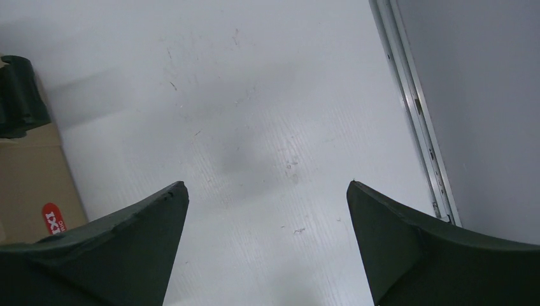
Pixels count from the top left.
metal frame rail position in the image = (413, 109)
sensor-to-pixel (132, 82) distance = 36 cm
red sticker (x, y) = (55, 217)
